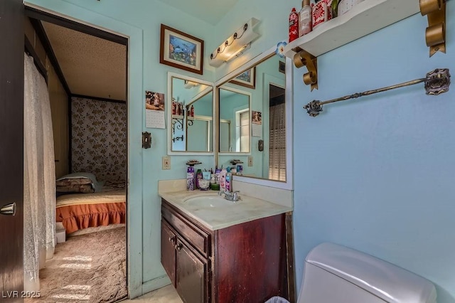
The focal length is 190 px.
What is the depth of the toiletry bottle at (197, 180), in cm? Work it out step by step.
Edge pixels: (199, 168), (198, 189)
True size ≈ 19.4 cm
Apparent size = sqrt((199 - 198)^2 + (189 - 168)^2) = 21 px
Distance = focal length * true size / apparent size = 190 * 19.4 / 21 = 175.5 cm
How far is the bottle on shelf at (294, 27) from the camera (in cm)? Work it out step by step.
Edge pixels: (293, 7), (293, 40)
True size ≈ 17.3 cm
Apparent size = 40 - 7 = 33 px
Distance = focal length * true size / apparent size = 190 * 17.3 / 33 = 99.6 cm
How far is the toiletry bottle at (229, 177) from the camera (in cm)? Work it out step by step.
Edge pixels: (229, 167), (228, 191)
True size ≈ 21.9 cm
Apparent size = sqrt((229 - 228)^2 + (191 - 167)^2) = 24 px
Distance = focal length * true size / apparent size = 190 * 21.9 / 24 = 173.4 cm
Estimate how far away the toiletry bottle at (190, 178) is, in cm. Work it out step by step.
Edge pixels: (190, 165), (190, 190)
True size ≈ 22.7 cm
Apparent size = 190 - 165 = 25 px
Distance = focal length * true size / apparent size = 190 * 22.7 / 25 = 172.5 cm
